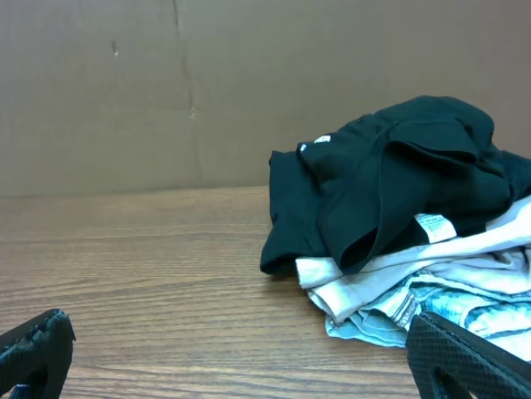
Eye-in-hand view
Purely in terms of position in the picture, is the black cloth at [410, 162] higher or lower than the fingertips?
higher
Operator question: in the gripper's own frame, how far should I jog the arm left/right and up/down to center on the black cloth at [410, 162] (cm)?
right 14.1 centimetres and down 2.5 centimetres
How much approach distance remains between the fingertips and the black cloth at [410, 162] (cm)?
21.2 centimetres
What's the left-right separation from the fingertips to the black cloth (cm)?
right 14.1 centimetres
